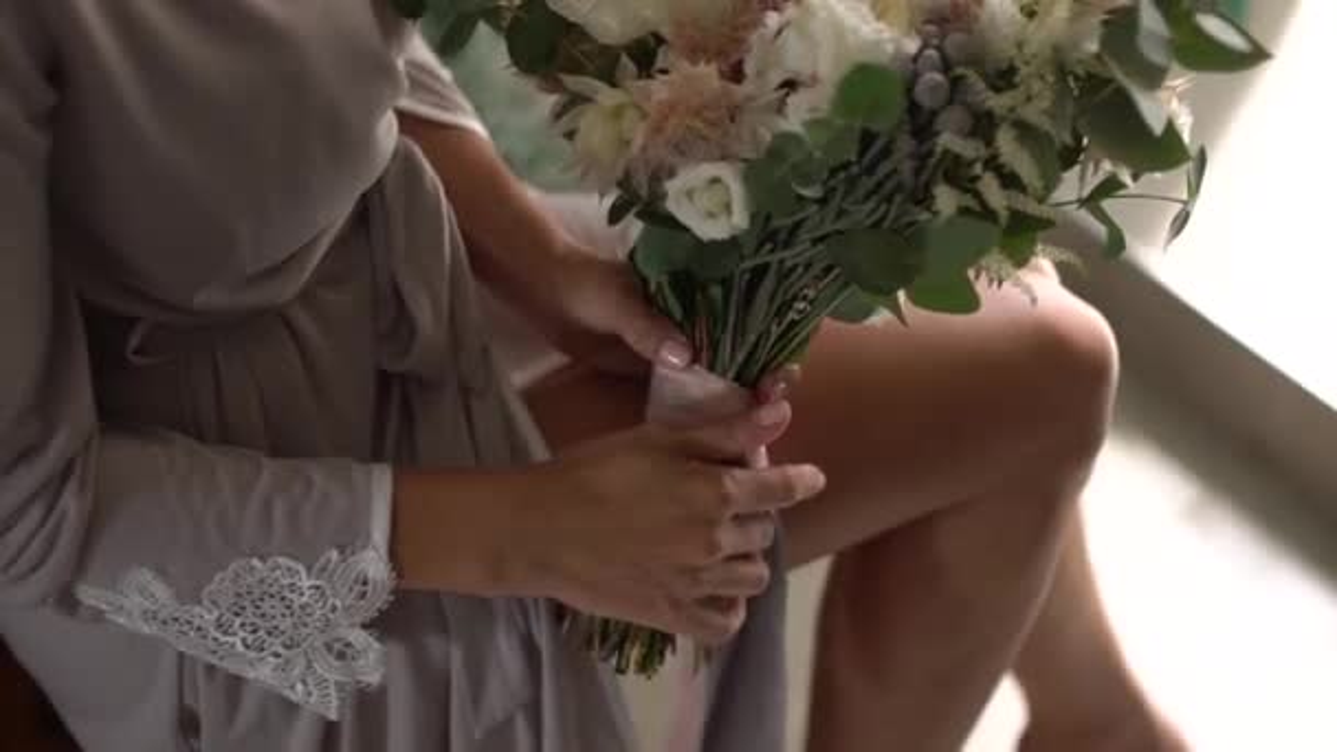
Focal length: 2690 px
Give me the range from the camera to the lace cuff @ (271, 623). Use m.
1.31 meters
